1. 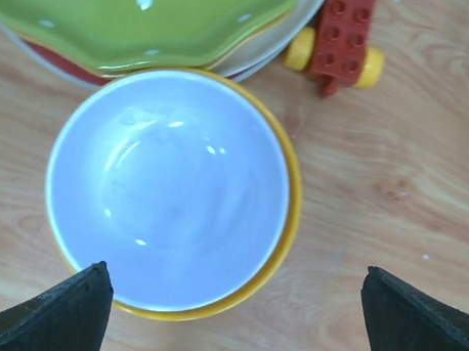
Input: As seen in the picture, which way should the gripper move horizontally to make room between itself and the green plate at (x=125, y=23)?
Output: right
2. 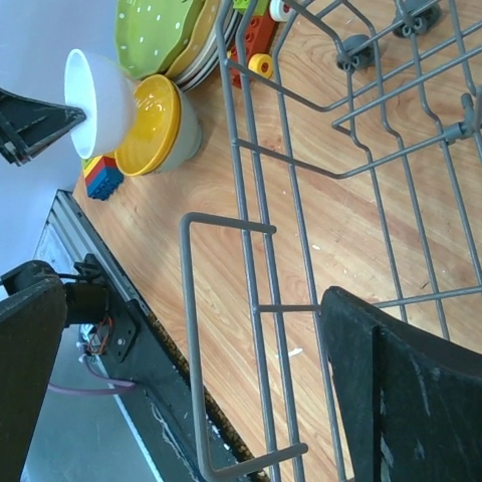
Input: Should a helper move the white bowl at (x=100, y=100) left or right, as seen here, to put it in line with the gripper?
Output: right
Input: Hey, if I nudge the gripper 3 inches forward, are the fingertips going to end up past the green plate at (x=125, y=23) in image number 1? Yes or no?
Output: no
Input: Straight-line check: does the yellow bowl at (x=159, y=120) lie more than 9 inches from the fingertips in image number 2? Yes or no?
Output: yes
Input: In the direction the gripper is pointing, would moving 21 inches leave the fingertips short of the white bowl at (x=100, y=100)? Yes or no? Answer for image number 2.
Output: no
